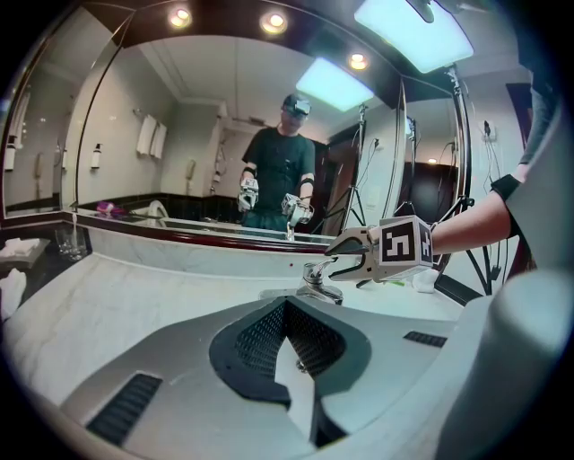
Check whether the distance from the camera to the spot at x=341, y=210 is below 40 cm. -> No
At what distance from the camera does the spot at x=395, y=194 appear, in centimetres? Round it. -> 76 cm
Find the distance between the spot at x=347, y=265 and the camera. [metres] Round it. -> 0.51 m
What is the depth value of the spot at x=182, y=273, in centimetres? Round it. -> 34 cm
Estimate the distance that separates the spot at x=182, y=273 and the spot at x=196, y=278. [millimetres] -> 50 mm
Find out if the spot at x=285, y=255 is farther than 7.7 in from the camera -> Yes
